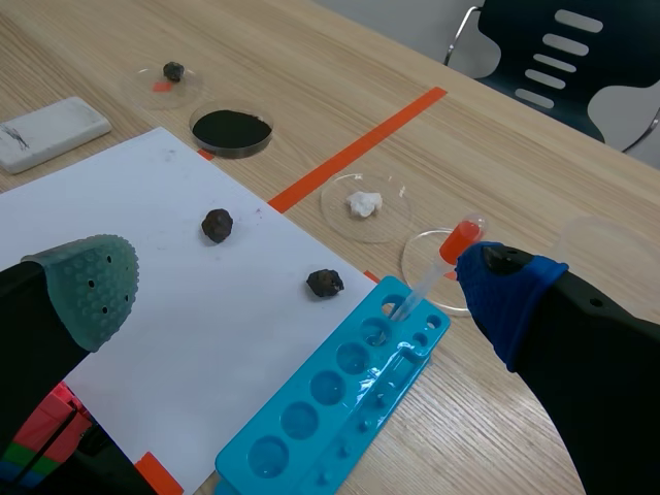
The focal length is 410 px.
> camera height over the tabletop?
roughly 28.7 centimeters
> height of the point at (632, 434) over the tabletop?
roughly 22.2 centimeters
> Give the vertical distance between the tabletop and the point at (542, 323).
roughly 21.5 centimeters
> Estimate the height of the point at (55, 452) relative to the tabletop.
roughly 0.0 centimeters
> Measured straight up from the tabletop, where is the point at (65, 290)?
roughly 20.5 centimeters
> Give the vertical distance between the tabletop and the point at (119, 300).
roughly 18.8 centimeters
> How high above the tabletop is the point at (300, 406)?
roughly 7.1 centimeters
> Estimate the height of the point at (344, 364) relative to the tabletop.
roughly 6.6 centimeters
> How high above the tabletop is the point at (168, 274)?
roughly 0.0 centimeters
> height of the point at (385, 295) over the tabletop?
roughly 7.3 centimeters
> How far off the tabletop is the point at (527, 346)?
roughly 20.5 centimeters
